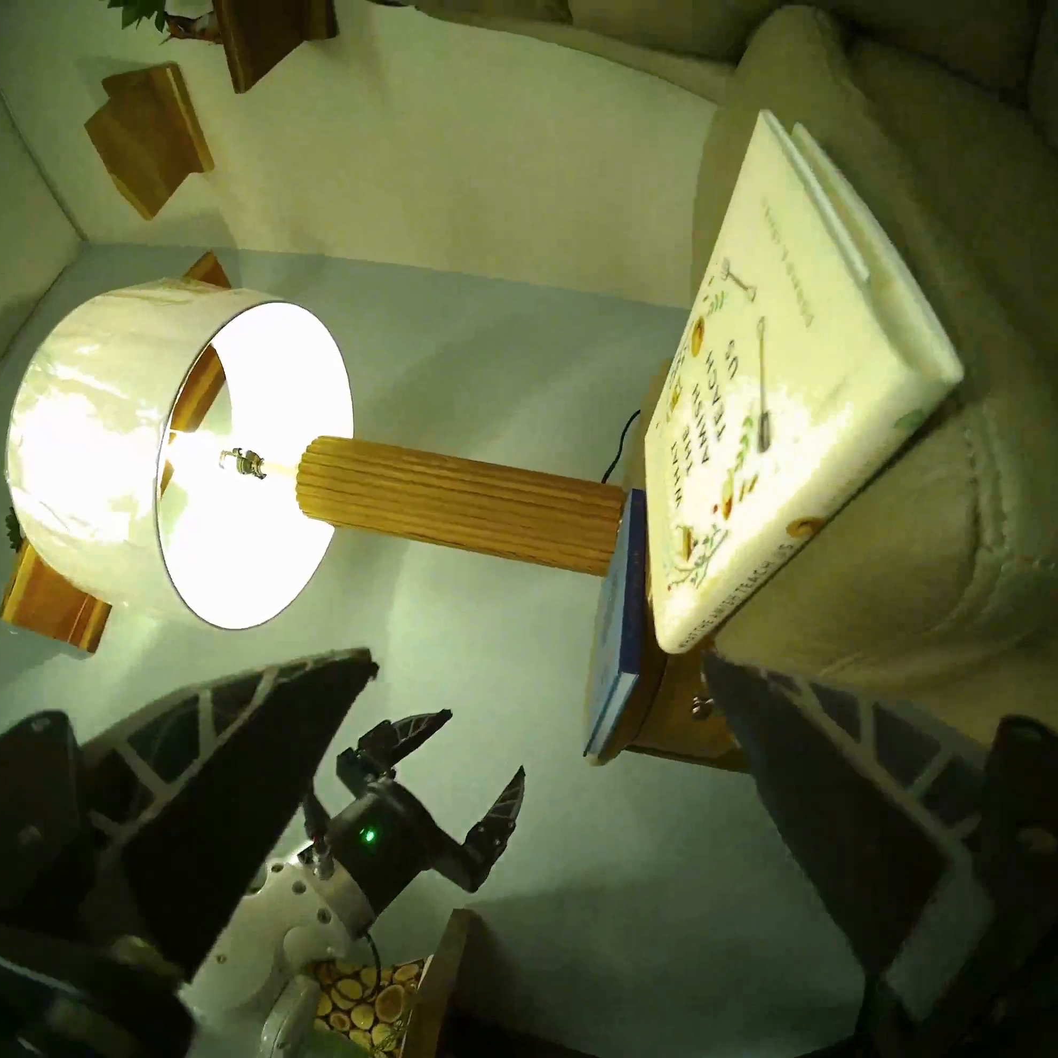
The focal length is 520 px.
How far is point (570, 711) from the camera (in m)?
0.905
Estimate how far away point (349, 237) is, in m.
1.328
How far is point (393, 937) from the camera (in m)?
0.745
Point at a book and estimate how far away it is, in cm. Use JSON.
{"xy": [616, 655], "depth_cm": 38.5}
